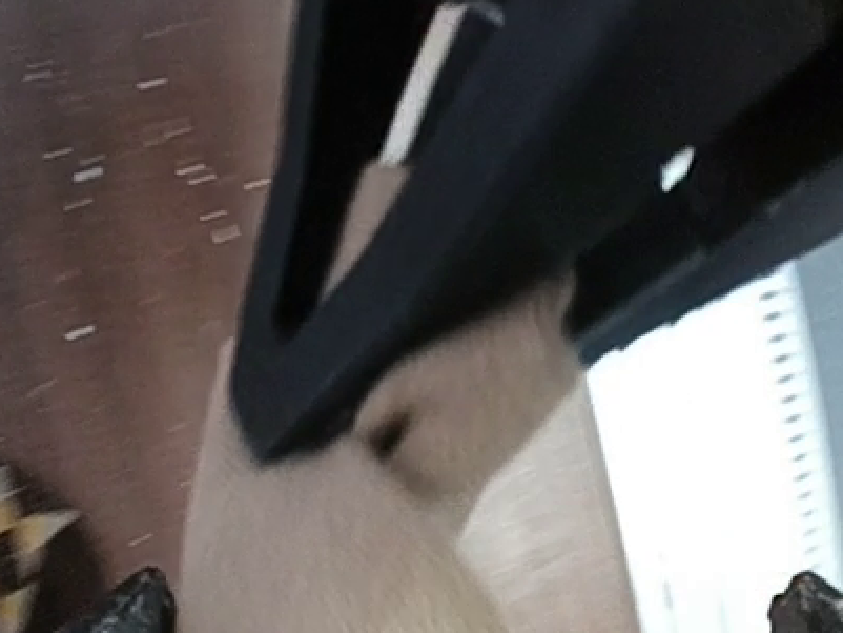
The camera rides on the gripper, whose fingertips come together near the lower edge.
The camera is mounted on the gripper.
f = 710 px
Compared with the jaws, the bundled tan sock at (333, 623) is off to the left.
